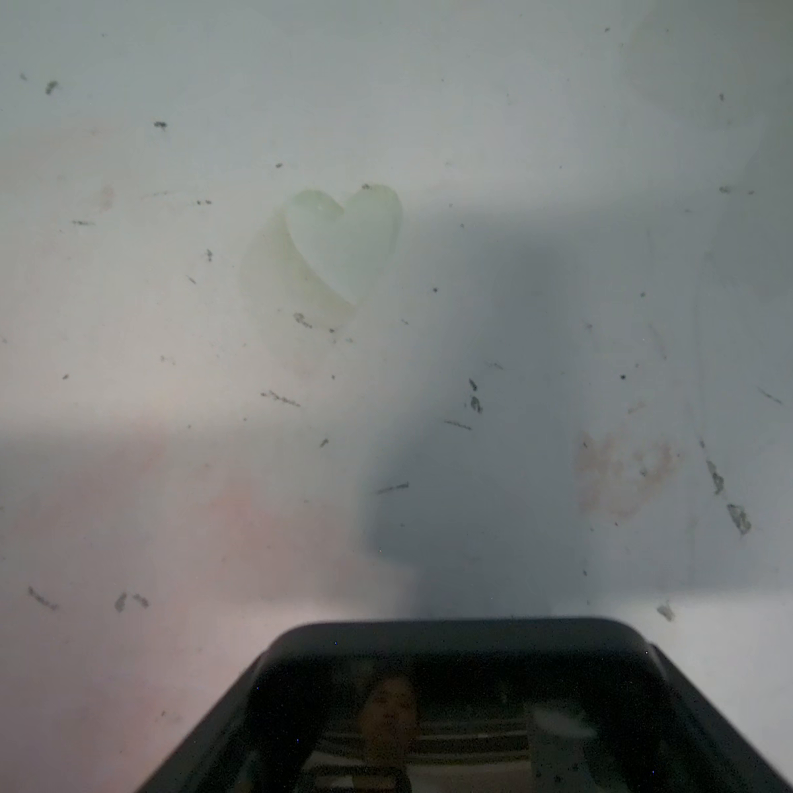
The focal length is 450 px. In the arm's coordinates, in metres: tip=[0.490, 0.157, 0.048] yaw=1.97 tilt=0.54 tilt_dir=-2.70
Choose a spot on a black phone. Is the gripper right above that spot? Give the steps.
Black phone: pixel (562, 708)
Going straight down, the gripper lands at: (449, 617)
Offset right in the picture ≈ 0.022 m
Offset up in the picture ≈ -0.003 m
Picture right, in the arm's axes = (cos(yaw), sin(yaw)) = (cos(1.97), sin(1.97)) = (-0.389, 0.921)
Picture up, in the arm's axes = (-sin(yaw), cos(yaw)) = (-0.921, -0.389)
Move = offset right × picture right + offset up × picture up = 0.022 × (-0.389, 0.921) + (-0.003) × (-0.921, -0.389) = (-0.006, 0.021) m
New position = tip + move = (0.490, 0.157) + (-0.006, 0.021) = (0.484, 0.178) m
Length of the move = √((-0.006)² + 0.021²) = 0.022 m
Lined up (within 0.02 m)? 0.022 ≥ 0.02, so no
